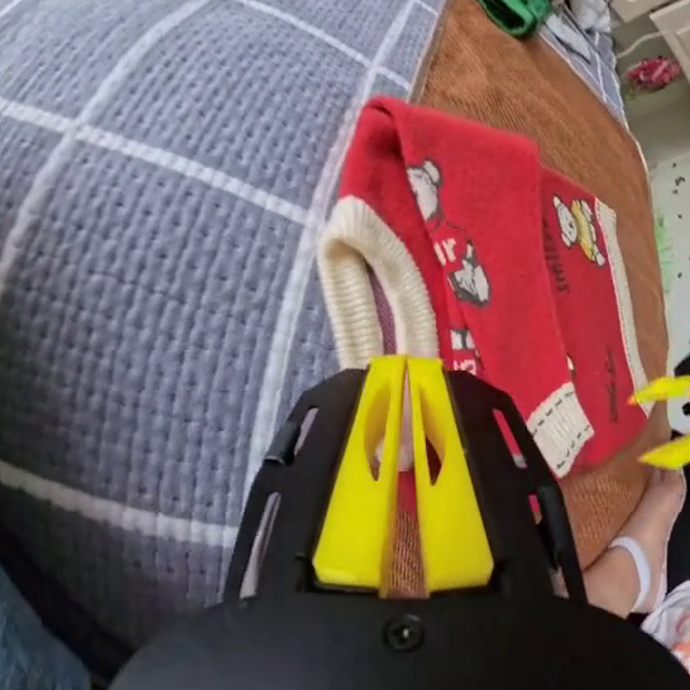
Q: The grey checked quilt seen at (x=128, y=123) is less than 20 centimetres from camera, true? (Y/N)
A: N
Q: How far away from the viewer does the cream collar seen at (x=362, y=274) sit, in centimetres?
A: 36.8 centimetres
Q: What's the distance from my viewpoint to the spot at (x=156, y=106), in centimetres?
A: 31.2 centimetres
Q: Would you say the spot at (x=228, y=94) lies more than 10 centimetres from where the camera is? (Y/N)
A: Y
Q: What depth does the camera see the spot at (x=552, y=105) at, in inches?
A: 27.8 inches
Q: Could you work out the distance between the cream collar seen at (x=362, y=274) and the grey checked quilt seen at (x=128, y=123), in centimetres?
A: 30.5 centimetres
